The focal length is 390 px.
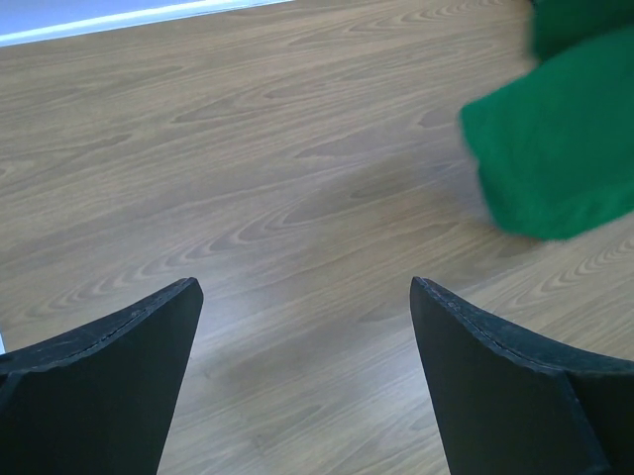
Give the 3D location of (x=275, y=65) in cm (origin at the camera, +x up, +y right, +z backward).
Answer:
(24.1, -6.0, -52.5)

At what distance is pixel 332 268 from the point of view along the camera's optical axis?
0.472 metres

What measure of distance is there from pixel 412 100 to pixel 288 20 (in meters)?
0.210

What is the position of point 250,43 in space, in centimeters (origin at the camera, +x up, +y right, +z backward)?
(27.3, -9.5, -52.6)

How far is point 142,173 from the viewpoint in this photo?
45.2cm

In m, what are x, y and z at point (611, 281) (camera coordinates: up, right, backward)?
(-0.056, 0.421, -0.553)

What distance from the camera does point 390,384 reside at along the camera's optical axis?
0.452 m

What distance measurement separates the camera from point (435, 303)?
0.119 m

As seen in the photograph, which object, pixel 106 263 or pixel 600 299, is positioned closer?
pixel 106 263

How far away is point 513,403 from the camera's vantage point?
72 mm

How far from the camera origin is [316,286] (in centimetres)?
46.3

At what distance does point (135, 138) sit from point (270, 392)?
1.104 feet

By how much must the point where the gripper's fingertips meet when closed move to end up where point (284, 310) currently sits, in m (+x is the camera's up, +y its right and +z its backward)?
(-0.061, -0.035, -0.298)

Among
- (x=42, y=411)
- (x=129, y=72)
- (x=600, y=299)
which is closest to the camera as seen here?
(x=42, y=411)

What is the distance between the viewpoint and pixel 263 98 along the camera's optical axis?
0.509 m

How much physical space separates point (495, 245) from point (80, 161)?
1.743ft

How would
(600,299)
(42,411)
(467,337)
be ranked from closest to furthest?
(42,411)
(467,337)
(600,299)

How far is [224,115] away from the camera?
492 mm

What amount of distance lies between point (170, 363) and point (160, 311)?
0.019 metres

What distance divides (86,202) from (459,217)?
461mm

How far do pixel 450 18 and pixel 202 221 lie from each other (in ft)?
1.660

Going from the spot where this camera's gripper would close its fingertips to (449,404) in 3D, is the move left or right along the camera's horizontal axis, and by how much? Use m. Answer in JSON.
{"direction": "right", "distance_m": 0.042}

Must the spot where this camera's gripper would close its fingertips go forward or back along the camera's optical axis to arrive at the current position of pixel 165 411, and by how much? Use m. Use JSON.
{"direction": "back", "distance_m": 0.033}

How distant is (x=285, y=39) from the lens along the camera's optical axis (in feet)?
1.770

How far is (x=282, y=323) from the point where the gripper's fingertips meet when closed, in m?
0.306

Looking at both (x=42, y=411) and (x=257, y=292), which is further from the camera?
(x=257, y=292)

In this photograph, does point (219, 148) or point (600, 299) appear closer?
point (219, 148)
